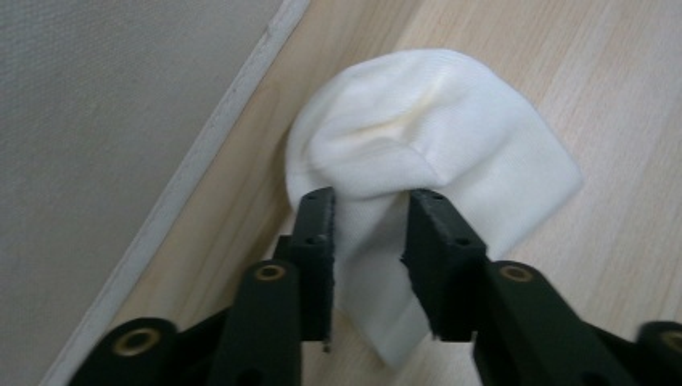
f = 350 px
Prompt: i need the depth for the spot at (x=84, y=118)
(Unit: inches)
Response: 2.9

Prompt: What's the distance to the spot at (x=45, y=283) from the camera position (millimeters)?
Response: 88

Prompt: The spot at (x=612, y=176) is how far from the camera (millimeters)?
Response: 121

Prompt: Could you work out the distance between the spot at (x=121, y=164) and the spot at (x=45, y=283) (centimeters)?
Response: 3.5

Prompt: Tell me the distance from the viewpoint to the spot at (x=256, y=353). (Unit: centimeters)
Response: 5.0

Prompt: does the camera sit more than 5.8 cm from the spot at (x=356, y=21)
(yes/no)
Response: yes

